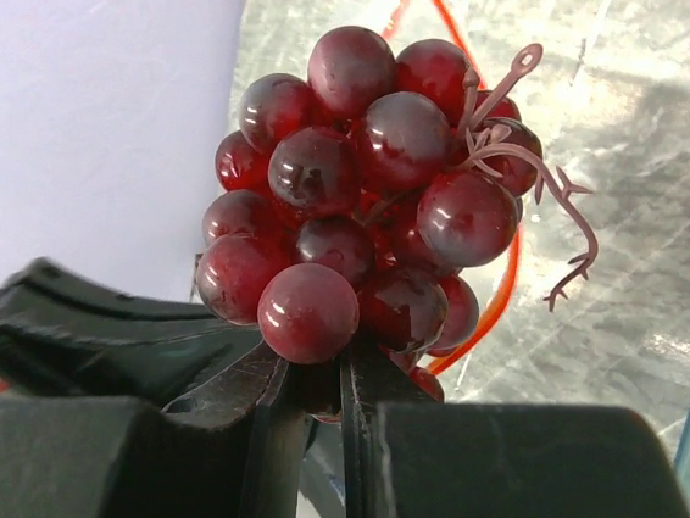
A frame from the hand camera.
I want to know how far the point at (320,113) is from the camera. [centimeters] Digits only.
11.5
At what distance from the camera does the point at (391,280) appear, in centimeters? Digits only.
10.9
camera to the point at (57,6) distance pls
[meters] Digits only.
0.559
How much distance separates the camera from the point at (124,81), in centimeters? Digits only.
63.0
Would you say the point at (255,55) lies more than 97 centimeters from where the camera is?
No
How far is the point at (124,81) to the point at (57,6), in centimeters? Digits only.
10.7
